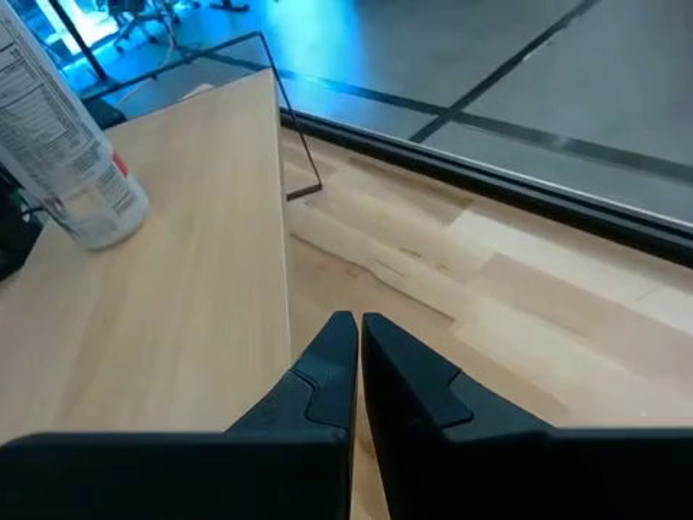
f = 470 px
does the camera sit more than 0.7 m from pixel <309, 302>
Reply YES or NO. NO.
How much distance separates the camera from pixel <674, 33>? Tell me briefly. Somewhere near 1.95 m.
What's the range from the camera to pixel <163, 319>? Answer in a sentence. It's about 0.23 m away.
Is pixel <171, 184> nearer the camera than pixel <533, 38>, or is it the reverse? Answer in a sentence. Pixel <171, 184> is in front.
For this image, determine the depth of pixel <569, 61>. Tell me briefly. Depth: 2.03 m.
